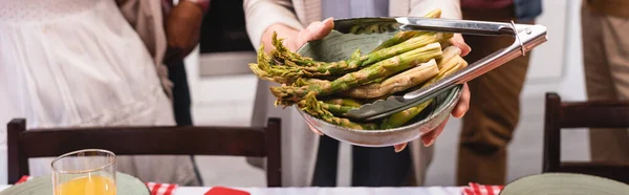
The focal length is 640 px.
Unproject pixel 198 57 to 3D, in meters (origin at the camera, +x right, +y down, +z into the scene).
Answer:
(-0.34, -0.12, 1.86)

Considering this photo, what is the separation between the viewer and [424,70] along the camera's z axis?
2.87ft

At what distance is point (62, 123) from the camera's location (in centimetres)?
176

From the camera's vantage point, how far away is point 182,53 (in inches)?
72.9

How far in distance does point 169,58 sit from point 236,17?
24 cm

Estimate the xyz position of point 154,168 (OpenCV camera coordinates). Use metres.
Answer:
(-0.49, 0.22, 1.95)

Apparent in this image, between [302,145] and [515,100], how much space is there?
655mm

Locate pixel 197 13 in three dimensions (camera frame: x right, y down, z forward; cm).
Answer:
(-33, -24, 181)

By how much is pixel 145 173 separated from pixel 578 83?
1.34 m

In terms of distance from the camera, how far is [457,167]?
203 centimetres

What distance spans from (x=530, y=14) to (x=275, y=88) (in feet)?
3.92

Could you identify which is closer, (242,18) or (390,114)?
(390,114)

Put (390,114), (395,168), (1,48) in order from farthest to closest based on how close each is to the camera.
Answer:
1. (395,168)
2. (1,48)
3. (390,114)

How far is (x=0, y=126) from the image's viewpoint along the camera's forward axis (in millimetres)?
1753

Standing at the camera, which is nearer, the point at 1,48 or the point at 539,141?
the point at 1,48

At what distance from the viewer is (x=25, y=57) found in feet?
5.59

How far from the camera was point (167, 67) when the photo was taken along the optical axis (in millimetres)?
1868

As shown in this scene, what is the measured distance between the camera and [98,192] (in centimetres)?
96

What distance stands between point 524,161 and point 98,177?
1.48 metres

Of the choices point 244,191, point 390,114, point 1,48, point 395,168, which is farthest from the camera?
point 395,168

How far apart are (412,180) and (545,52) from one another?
555 mm

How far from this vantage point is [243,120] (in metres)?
1.94

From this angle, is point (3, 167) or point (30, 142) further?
point (3, 167)
